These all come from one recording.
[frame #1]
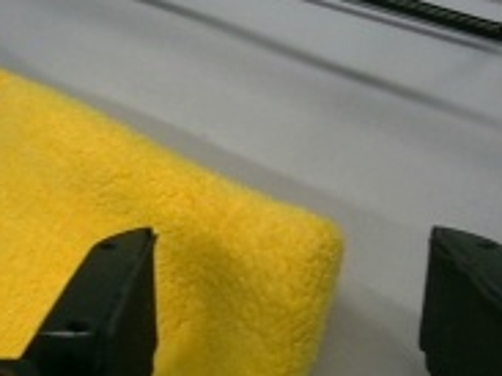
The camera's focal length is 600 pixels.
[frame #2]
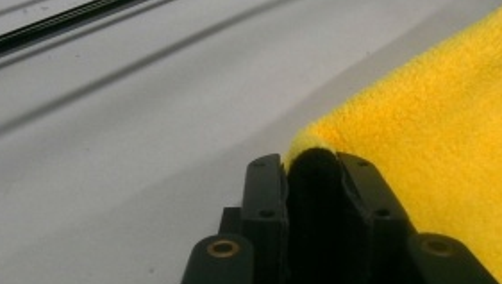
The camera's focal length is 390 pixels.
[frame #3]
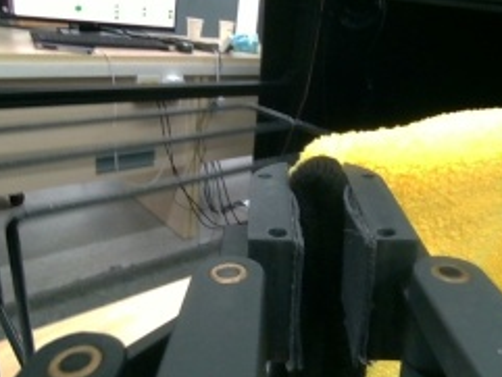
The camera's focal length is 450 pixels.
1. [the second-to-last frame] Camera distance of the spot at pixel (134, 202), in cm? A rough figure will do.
11 centimeters
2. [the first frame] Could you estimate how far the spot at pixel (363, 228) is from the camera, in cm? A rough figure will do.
14 centimeters
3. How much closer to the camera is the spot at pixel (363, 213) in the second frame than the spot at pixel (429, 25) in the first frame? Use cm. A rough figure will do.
10 centimeters
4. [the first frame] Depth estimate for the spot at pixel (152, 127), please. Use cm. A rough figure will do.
17 centimeters
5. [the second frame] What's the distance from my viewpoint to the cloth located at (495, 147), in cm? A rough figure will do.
11 centimeters
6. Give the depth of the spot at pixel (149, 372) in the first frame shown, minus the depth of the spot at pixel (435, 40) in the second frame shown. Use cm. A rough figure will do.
-7 centimeters
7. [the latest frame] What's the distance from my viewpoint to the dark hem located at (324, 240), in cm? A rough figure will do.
9 centimeters
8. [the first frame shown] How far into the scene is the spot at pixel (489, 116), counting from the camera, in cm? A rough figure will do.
15 centimeters
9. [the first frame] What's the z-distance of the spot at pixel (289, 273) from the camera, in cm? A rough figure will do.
9 centimeters
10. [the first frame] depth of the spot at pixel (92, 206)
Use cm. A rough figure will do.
12 centimeters
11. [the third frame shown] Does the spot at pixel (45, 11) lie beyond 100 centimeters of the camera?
yes
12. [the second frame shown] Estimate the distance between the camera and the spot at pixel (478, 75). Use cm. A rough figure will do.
11 centimeters
